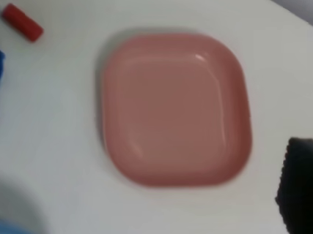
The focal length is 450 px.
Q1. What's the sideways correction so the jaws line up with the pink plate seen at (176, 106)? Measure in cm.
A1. Right 7.6 cm.

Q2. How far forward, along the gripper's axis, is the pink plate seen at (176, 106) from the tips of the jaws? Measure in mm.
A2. 250 mm.

